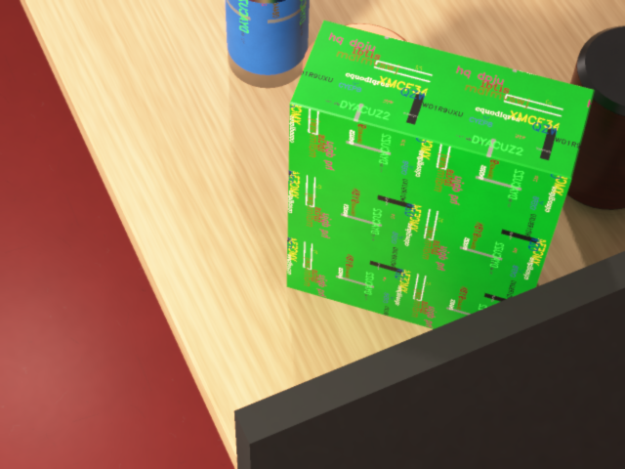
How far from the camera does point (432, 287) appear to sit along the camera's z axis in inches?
32.54

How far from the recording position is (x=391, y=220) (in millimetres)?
779

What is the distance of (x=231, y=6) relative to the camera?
0.912 m

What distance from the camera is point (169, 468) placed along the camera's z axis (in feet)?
5.035

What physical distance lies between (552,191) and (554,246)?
0.200 m

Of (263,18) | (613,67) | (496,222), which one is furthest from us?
(263,18)

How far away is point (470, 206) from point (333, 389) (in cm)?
12.8

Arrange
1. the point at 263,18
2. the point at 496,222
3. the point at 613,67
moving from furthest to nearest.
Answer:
the point at 263,18 > the point at 613,67 > the point at 496,222

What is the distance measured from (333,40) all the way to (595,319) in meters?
0.212

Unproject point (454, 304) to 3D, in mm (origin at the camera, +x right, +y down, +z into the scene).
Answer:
(87, 43, 834)

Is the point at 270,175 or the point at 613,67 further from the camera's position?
the point at 270,175

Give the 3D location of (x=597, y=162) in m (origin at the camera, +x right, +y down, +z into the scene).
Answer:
(0.183, -0.046, 0.876)

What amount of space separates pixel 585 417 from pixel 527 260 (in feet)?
0.586

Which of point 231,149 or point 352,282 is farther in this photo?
point 231,149

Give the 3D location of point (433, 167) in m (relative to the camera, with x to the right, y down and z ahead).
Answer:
(0.064, -0.036, 0.724)

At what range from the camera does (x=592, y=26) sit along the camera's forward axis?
3.300 feet

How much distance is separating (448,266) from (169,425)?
2.706 feet

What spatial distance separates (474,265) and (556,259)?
127 mm

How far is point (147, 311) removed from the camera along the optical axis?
5.382 ft

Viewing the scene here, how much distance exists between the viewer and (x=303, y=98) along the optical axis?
718 mm

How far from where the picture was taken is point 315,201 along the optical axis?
78.7 centimetres

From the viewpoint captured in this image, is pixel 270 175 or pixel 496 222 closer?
pixel 496 222

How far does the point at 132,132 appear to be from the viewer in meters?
0.945
